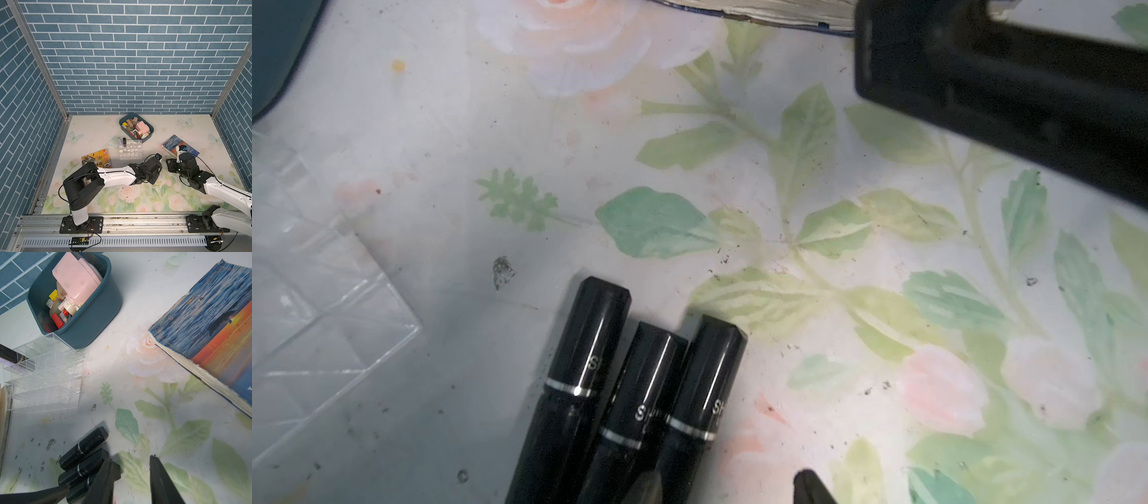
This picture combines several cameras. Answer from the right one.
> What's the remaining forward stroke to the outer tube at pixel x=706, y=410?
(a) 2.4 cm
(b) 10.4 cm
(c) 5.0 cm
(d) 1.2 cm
a
